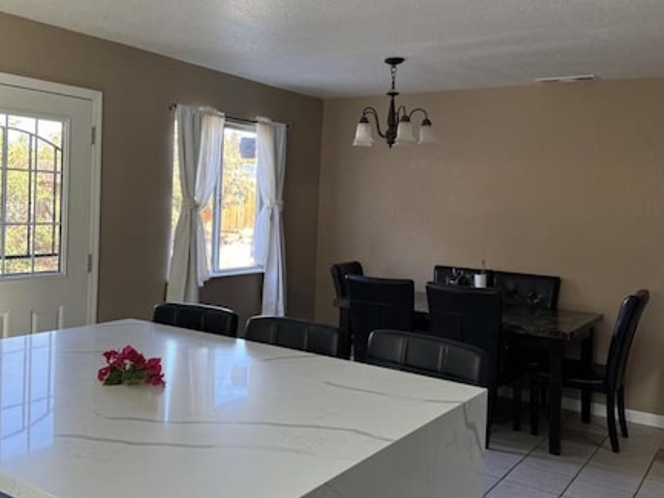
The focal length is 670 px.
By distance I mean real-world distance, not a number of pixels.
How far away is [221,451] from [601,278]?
4.22m

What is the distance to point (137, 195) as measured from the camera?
14.1 feet

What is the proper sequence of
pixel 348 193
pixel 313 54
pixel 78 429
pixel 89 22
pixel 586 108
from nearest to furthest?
pixel 78 429
pixel 89 22
pixel 313 54
pixel 586 108
pixel 348 193

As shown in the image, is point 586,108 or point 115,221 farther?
point 586,108

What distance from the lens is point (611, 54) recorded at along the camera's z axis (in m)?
4.11

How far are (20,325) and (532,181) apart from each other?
12.4 feet

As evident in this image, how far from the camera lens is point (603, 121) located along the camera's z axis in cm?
498

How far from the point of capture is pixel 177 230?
4.59 m

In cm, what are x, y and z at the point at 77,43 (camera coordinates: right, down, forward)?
(-151, -122, 379)

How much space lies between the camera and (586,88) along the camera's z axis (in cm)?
501

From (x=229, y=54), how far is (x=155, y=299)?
1732 millimetres

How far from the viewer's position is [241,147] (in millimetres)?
5358

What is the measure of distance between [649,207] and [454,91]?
1705 mm

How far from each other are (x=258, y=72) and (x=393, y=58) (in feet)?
3.70

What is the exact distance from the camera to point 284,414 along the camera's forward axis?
67.0 inches

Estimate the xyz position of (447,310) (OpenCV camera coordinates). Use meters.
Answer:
(0.70, 0.37, 4.20)

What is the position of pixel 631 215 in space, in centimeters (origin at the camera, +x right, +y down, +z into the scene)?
(212, -25, 493)

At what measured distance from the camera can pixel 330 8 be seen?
3221 mm

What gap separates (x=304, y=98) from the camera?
5.93 meters

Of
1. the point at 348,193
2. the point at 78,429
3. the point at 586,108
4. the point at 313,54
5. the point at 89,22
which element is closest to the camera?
the point at 78,429

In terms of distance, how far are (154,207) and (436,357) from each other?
2662 mm

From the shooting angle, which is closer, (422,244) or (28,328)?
(28,328)

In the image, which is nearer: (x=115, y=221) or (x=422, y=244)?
(x=115, y=221)
